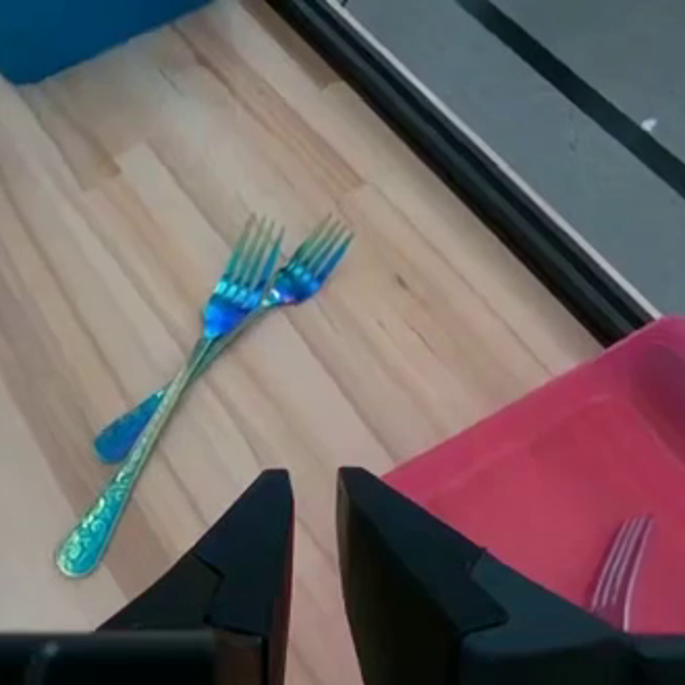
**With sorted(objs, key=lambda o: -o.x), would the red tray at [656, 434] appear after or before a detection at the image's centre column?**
before

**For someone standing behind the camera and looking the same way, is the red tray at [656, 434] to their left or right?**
right

